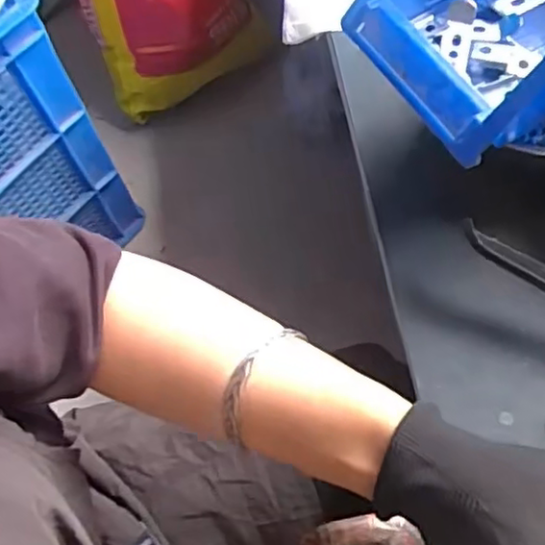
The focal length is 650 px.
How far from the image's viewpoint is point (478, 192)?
511mm

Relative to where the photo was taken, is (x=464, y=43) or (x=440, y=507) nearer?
(x=440, y=507)

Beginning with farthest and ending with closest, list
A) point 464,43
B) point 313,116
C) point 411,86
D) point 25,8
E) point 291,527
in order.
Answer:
point 313,116, point 25,8, point 291,527, point 464,43, point 411,86

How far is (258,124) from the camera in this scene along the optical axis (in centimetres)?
128.4

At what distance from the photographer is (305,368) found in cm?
33.9

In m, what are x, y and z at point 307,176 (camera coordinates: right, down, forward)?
(0.073, -0.199, 1.311)

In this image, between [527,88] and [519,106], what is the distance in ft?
0.04

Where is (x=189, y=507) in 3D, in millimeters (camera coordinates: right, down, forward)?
(-60, 176, 532)

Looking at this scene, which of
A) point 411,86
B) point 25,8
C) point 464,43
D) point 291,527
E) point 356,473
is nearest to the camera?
point 356,473

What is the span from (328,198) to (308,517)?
869mm

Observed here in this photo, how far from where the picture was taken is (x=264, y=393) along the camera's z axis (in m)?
0.34

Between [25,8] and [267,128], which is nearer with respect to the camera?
[25,8]

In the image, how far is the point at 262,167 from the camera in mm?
1341

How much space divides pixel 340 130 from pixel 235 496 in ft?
2.77

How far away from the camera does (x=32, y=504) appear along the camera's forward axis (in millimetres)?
315

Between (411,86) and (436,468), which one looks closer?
(436,468)

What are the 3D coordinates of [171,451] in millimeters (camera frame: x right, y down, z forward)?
(-77, 138, 546)

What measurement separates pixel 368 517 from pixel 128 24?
983 mm

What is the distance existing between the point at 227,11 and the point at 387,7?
2.602ft

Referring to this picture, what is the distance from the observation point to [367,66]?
0.58 meters

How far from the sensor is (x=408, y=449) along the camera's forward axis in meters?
0.30

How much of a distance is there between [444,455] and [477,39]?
31.7 cm

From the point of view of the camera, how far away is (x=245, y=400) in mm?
341
